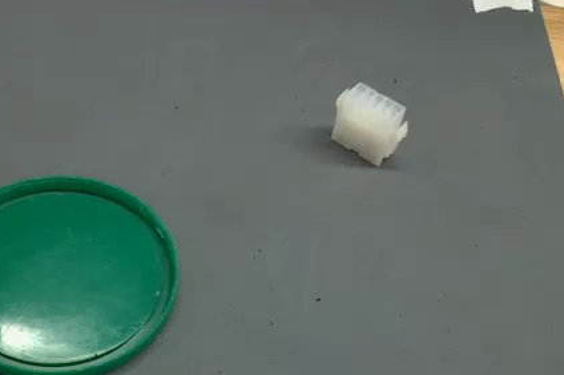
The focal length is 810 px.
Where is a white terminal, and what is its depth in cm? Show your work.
Position in the image: (371, 121)
Opposite edges: (335, 104), (399, 141)
Span in pixels = sqrt((399 - 335)**2 + (141 - 104)**2) = 74 px
True span ~ 3.1 cm
Depth = focal length * true span / span in pixels = 810 * 3.1 / 74 = 33.9 cm
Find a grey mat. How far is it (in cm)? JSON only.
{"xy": [397, 371], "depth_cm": 27.7}
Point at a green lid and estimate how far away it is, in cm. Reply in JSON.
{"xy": [55, 278], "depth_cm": 29.0}
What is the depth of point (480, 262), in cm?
30.6
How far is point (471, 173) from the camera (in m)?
0.333
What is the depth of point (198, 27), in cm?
38.4
